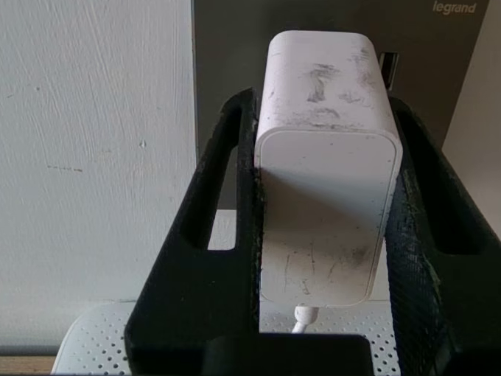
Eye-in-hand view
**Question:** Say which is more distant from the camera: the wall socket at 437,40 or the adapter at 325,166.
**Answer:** the wall socket

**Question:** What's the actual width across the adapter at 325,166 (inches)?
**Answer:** 1.2 in

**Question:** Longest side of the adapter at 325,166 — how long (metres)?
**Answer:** 0.072 m

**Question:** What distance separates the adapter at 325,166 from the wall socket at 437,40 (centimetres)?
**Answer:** 7.2 cm

